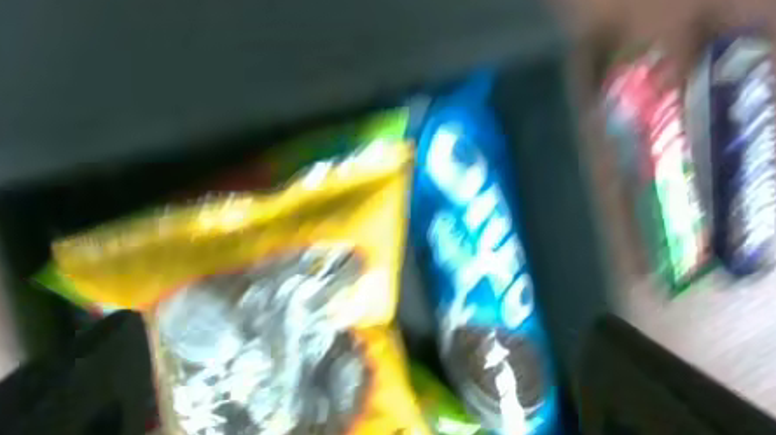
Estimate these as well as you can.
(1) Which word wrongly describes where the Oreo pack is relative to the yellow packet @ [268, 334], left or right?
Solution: Left.
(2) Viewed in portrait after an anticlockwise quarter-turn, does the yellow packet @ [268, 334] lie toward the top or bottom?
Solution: Bottom.
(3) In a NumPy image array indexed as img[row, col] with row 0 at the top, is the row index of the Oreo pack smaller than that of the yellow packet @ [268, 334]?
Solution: Yes.
